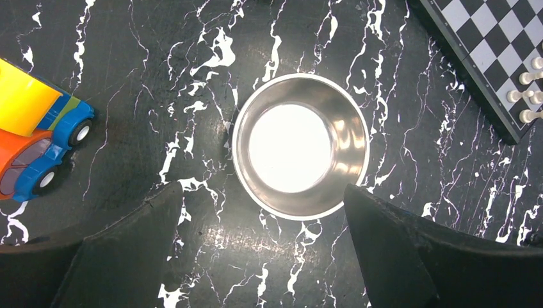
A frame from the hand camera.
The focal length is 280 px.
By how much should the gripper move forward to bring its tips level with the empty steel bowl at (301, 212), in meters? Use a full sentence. Depth-wise, along the approach, the empty steel bowl at (301, 212) lies in front of the fingers by 0.05 m.
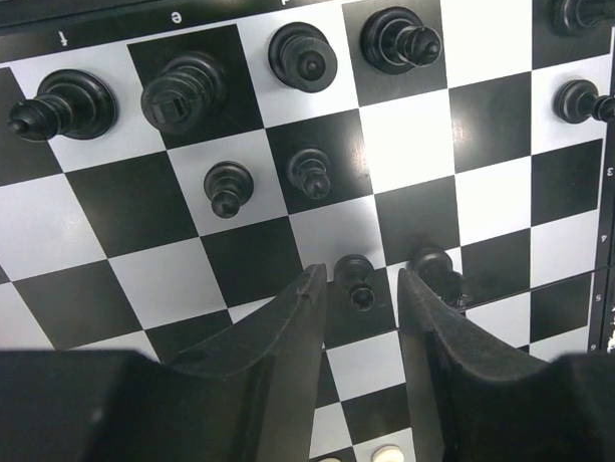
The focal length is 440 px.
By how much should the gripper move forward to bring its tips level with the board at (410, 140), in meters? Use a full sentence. Depth-wise, along the approach, the board at (410, 140) lies in front of the fingers by 0.04 m.
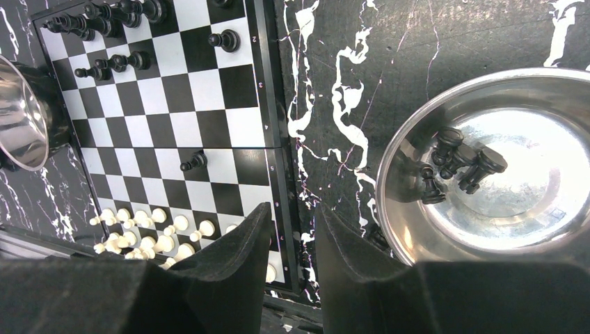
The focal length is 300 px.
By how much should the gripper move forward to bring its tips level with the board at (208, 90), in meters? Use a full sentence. Depth-wise, along the approach, the board at (208, 90) lies in front of the fingers by 0.13 m.
